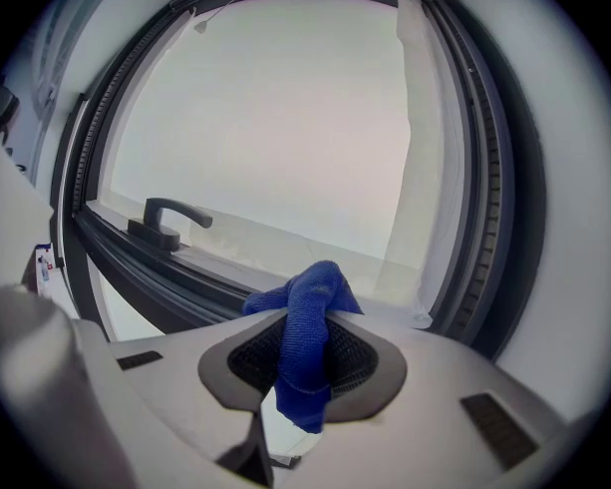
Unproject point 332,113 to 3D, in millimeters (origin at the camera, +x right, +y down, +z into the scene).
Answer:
(34, -164, 150)

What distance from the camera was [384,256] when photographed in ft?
0.558

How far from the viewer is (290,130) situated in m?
0.157

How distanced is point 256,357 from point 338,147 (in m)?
0.207

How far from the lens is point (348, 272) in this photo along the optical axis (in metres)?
0.176

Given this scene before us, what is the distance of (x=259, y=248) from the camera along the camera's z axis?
18.0 cm

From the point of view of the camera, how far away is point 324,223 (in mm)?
171

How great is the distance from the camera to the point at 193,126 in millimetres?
163

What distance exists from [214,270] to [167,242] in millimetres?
84

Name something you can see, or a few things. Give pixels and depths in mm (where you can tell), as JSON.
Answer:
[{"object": "cloth", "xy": [309, 326], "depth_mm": 89}, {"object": "dark window handle", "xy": [153, 216]}]

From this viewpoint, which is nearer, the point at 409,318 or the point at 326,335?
the point at 326,335

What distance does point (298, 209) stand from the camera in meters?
0.171

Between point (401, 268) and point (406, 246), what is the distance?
1.08 inches

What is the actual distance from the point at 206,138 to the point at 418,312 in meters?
0.357

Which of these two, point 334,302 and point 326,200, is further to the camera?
point 326,200

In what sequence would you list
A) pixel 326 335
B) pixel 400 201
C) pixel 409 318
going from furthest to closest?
1. pixel 400 201
2. pixel 409 318
3. pixel 326 335

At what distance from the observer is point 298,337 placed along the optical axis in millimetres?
86

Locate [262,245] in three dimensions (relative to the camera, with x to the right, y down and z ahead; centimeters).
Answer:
(-5.2, 0.2, 17.9)
